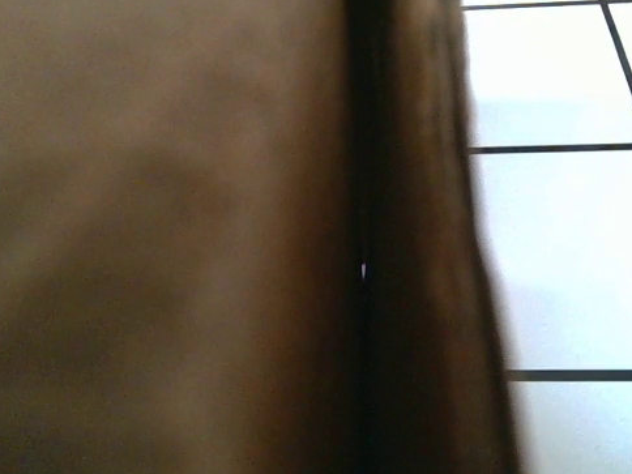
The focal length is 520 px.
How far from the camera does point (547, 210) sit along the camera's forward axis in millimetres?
200

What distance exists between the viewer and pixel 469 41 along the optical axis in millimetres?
260

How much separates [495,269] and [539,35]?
5.46 inches

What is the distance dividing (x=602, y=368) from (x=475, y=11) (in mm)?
196

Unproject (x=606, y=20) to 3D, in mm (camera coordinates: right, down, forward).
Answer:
(148, -110, 256)

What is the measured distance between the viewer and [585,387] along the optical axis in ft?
0.53

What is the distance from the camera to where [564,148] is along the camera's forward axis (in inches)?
8.50

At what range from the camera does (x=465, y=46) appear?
0.848 feet

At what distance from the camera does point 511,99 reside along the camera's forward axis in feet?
0.77

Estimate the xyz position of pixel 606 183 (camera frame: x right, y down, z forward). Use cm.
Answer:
(11.9, -2.2, 20.3)

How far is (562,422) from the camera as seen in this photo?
15.7cm

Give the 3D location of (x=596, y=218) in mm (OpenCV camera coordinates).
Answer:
(110, -7, 195)

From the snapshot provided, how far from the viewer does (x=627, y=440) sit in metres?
0.15

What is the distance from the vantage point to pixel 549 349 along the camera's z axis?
17.0 cm

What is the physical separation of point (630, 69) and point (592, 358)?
149mm

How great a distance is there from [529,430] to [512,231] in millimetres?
76
